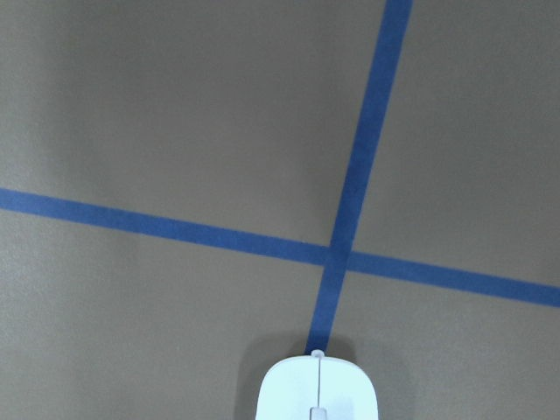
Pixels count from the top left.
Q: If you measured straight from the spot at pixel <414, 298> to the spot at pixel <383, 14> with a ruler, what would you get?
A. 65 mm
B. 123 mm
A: B. 123 mm
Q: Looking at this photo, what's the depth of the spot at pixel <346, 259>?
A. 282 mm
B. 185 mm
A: B. 185 mm
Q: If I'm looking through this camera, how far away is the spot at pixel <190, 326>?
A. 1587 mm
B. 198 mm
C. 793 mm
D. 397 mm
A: B. 198 mm
